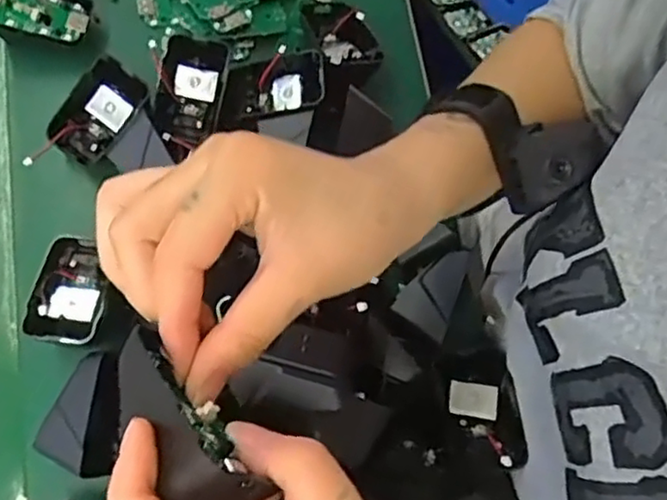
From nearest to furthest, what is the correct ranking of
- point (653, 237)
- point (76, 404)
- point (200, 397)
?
point (200, 397), point (653, 237), point (76, 404)

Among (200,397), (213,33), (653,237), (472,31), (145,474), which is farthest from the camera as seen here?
(472,31)

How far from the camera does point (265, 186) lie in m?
0.23

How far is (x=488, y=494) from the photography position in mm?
403

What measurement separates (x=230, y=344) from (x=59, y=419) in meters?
0.20

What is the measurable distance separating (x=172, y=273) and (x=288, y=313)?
4.5 centimetres

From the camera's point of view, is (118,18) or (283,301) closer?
(283,301)

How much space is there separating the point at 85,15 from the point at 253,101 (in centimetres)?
13.2

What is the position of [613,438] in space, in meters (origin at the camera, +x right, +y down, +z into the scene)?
(0.109, 0.073, 0.272)

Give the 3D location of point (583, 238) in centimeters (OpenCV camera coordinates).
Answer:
(10.1, -0.5, 27.7)

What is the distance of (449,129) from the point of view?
1.029ft

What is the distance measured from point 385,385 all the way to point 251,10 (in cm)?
28.0

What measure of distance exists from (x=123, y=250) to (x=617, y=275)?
186 millimetres

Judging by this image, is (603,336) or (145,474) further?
(603,336)

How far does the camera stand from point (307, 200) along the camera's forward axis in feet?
0.78

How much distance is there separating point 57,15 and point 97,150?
0.10m

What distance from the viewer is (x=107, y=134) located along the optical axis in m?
0.43

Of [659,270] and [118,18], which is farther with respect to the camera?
[118,18]

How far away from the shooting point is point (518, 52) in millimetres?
398

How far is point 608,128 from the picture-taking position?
375 mm

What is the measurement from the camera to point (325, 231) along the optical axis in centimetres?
24.3

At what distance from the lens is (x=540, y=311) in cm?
30.2

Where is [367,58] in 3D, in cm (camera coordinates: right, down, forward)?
(2.3, -13.2, 45.0)
